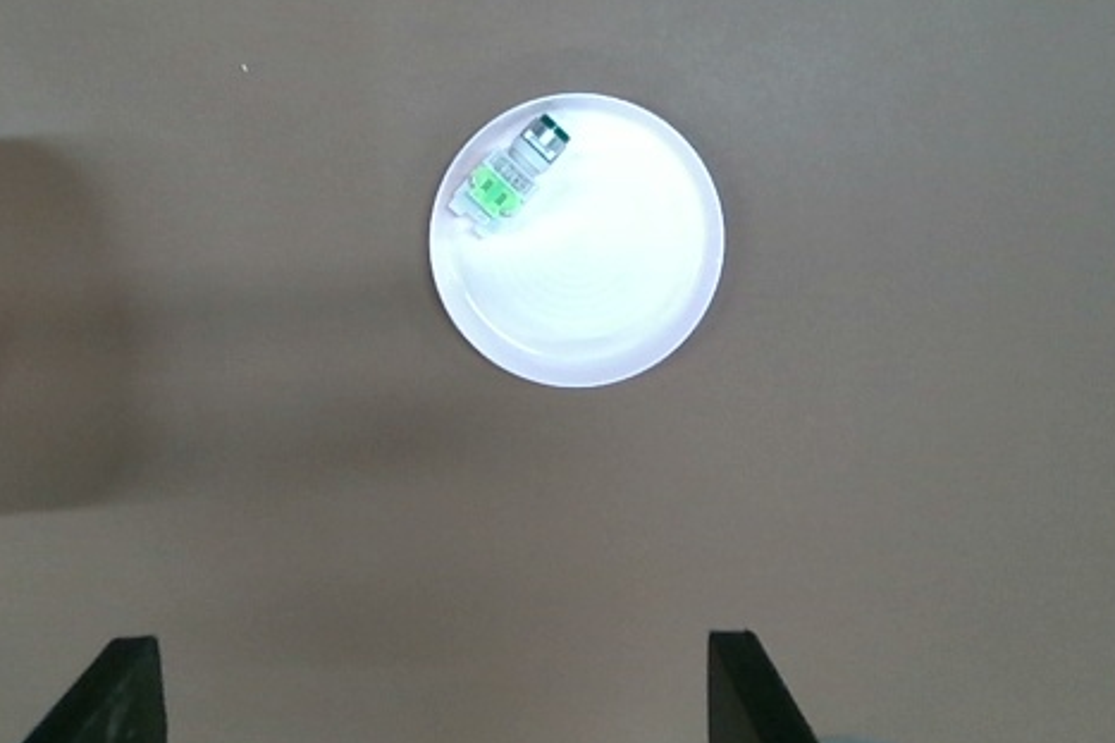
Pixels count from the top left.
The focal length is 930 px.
What's the minimum gripper opening that fits around the pink dish (centimeters)? Return JSON. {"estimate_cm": 18.8}
